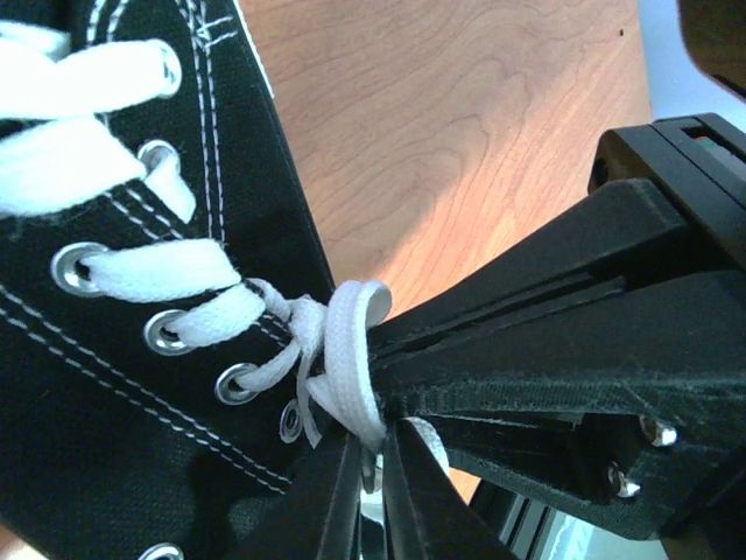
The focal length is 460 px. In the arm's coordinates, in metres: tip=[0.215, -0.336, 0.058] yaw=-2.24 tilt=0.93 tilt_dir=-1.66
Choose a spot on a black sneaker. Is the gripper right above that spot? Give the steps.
Black sneaker: at (128, 455)
Where the gripper would land: (243, 407)
Error right in the picture: about -0.042 m
Error up in the picture: about 0.005 m, after correcting for the viewing angle (in raw pixels, the point is below the landing spot)
Picture right, in the arm's axes = (cos(yaw), sin(yaw)) = (cos(-2.24), sin(-2.24)) = (-0.620, -0.784)
Picture up, in the arm's axes = (-sin(yaw), cos(yaw)) = (0.784, -0.620)
Move = error right * picture right + error up * picture up = -0.042 * (-0.620, -0.784) + 0.005 * (0.784, -0.620) = (0.030, 0.030) m
Target = tip + move = (0.215, -0.336) + (0.030, 0.030) = (0.245, -0.306) m
Distance to move = sqrt(0.030^2 + 0.030^2) = 0.042 m
Lined up (within 0.02 m)? 0.042 >= 0.02, so no
